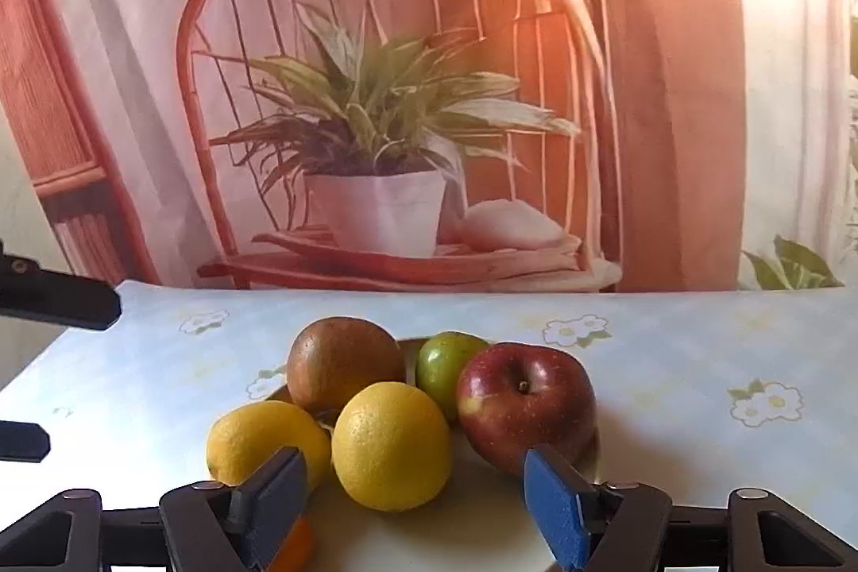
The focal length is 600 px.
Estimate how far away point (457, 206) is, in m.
0.526
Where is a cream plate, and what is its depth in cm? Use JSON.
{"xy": [454, 556], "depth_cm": 25.9}
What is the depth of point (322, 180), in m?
0.563
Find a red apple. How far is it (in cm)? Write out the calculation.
Position in the image: (520, 395)
Opposite edges: (459, 421), (592, 389)
Span in pixels = sqrt((592 - 459)^2 + (421 - 389)^2) = 137 px
Real span ≈ 6.3 cm
Distance = focal length * real span / span in pixels = 600 * 6.3 / 137 = 27.6 cm
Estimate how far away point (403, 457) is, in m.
0.263
